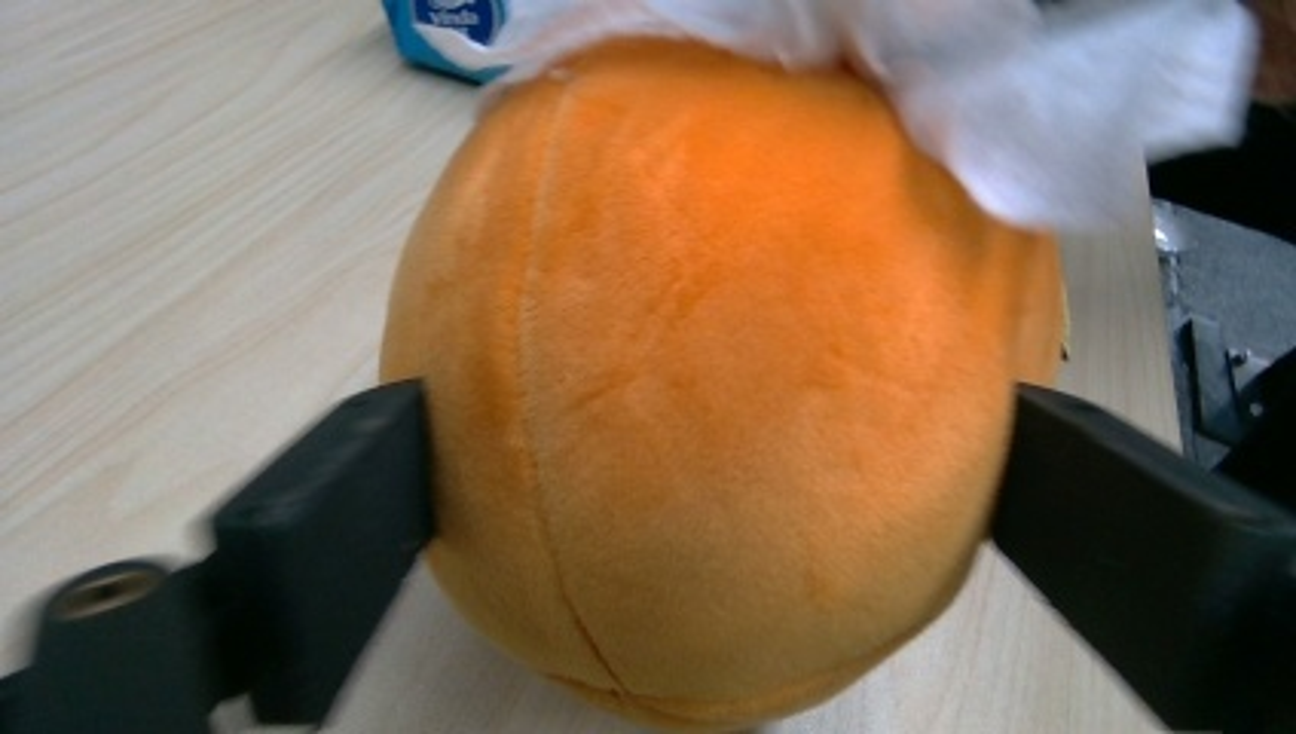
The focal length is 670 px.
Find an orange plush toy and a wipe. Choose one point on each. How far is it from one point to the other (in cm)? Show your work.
Orange plush toy: at (722, 325), depth ≈ 6.9 cm
Wipe: at (1049, 96), depth ≈ 8.3 cm
Gap across the image ≈ 5.3 cm
Depth gap = 8.3 − 6.9 = 1.4 cm
Distance = √(gap across the image² + depth gap²) = √(5.3² + 1.4²) = 5.5 cm
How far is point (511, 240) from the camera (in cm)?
7.4
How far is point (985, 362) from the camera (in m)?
0.076
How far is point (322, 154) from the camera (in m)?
0.240
